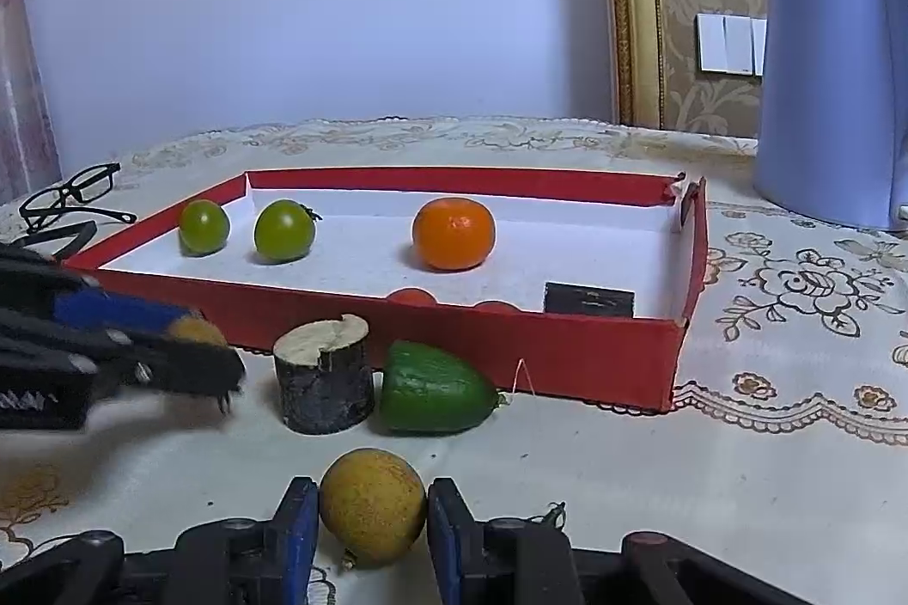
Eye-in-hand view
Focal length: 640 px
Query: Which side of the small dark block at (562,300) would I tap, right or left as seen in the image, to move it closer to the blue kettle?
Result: Left
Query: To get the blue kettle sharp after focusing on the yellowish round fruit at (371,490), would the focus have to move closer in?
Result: No
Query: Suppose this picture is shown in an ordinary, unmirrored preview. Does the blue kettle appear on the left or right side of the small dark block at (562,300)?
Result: Right
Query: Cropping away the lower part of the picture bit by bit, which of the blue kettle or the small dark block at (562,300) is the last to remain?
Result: The blue kettle
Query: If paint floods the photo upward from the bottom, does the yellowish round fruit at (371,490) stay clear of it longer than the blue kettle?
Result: No
